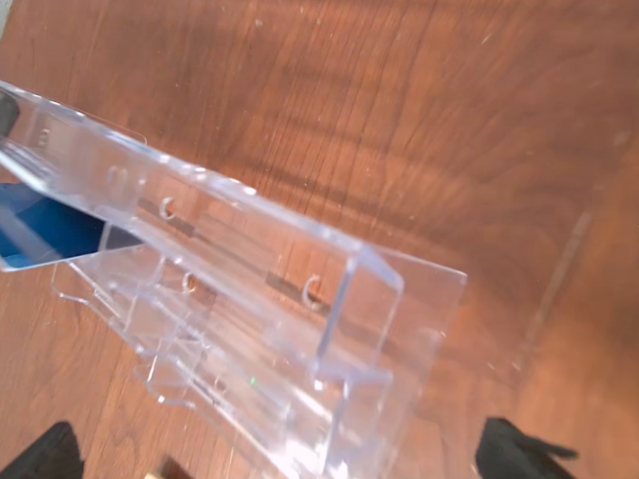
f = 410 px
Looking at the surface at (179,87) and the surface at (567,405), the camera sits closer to the surface at (567,405).
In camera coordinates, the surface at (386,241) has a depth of 16.8 cm.
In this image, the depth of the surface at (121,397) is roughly 23.5 cm.
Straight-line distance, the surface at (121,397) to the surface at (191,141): 14.5 cm.
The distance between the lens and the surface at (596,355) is 13.4 cm.
